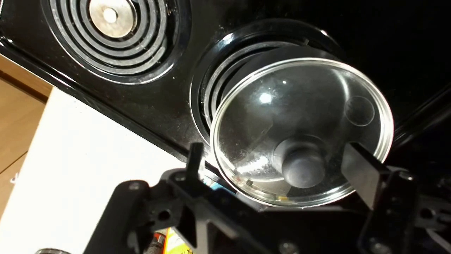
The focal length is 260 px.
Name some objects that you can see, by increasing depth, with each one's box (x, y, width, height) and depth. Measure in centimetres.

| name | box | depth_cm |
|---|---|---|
| glass pot lid | [210, 58, 183, 149] | 28.9 |
| black electric stove | [0, 0, 451, 160] | 37.0 |

